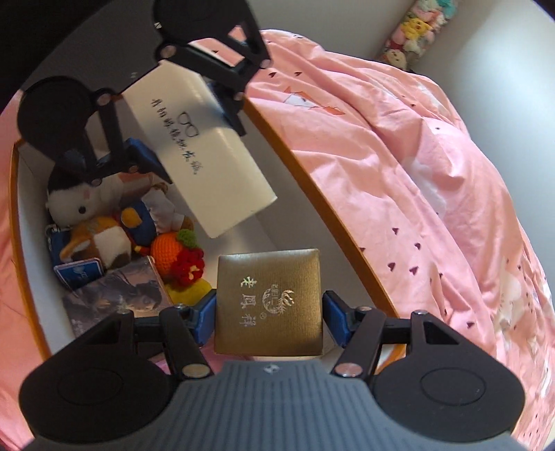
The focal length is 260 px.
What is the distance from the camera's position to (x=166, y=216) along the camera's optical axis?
0.248 metres

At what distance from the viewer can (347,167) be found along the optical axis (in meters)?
0.311

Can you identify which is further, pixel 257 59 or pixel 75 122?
pixel 257 59

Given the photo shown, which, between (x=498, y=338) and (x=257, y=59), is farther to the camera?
(x=498, y=338)

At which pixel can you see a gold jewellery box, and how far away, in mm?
(267, 305), 121 mm

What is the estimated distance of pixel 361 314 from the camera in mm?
100

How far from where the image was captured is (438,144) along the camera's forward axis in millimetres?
360

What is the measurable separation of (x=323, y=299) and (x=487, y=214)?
355 mm

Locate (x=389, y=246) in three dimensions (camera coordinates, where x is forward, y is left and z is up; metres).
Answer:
(0.269, -0.114, 0.004)

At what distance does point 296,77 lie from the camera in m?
0.388

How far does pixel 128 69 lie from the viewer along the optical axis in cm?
10.1

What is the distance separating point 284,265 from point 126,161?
0.145 metres

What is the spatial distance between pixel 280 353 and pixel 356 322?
0.127 ft

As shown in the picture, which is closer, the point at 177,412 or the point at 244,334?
the point at 177,412

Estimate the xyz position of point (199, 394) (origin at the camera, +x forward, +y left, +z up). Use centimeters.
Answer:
(5.0, 1.8, -3.2)

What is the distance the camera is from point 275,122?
1.034ft

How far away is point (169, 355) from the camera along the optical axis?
0.067 meters

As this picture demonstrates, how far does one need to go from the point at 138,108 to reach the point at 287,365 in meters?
0.201
